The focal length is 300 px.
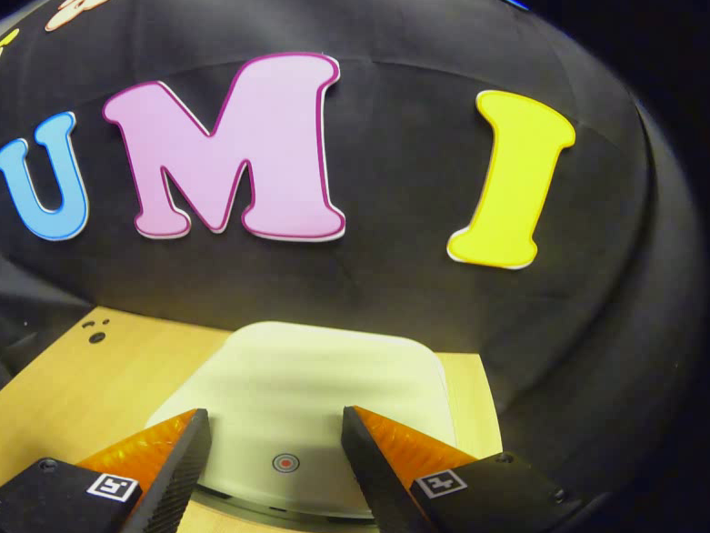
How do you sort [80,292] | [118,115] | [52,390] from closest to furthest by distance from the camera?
[118,115] → [52,390] → [80,292]

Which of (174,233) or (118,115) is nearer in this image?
(118,115)

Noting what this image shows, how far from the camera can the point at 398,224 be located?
15.53 inches

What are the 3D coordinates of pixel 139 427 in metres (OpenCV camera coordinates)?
(-0.344, 0.313, 0.325)

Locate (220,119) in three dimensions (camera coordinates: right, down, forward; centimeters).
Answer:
(-15.1, -21.7, 30.1)

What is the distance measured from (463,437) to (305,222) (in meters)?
0.47

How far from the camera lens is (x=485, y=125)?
29.7 centimetres

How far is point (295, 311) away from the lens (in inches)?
21.04

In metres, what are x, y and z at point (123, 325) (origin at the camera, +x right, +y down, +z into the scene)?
(-0.603, 0.170, 0.587)

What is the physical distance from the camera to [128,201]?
36.6cm

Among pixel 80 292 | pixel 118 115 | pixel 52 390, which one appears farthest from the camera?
pixel 80 292

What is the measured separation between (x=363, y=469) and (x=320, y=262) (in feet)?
1.20

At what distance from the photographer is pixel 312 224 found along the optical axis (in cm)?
39.5

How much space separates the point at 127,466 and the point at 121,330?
2.394ft

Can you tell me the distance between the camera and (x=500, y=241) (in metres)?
0.39

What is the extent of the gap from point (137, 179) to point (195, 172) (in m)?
0.11

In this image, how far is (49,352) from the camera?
0.41 metres

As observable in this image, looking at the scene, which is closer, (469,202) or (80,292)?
(469,202)

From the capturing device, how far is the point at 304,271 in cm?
45.8

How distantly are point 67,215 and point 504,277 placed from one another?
0.81m

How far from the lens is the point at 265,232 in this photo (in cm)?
40.4

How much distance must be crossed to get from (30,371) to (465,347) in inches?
41.17

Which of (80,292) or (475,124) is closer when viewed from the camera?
(475,124)
